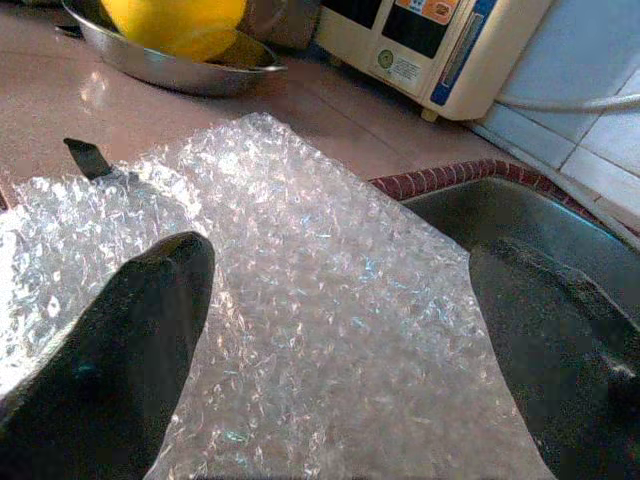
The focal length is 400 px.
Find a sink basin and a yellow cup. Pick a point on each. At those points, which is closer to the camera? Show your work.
Sink basin: at (556, 280), depth ≈ 7.1 cm
Yellow cup: at (192, 29), depth ≈ 28.4 cm
Compare the depths: 7.1 < 28.4
Answer: sink basin
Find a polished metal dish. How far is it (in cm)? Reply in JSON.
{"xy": [238, 70], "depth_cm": 29.6}
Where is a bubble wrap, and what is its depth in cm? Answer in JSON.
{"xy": [345, 364], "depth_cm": 11.2}
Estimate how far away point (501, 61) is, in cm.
42.6
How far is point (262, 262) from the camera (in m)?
0.14
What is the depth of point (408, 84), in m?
0.45
